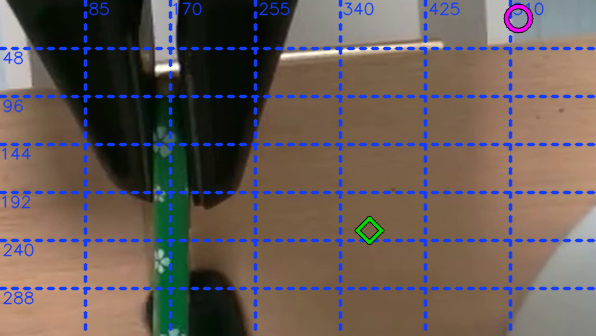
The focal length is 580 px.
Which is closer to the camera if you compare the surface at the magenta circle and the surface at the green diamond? the surface at the green diamond
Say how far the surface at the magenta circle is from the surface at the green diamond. approx. 87.4 cm
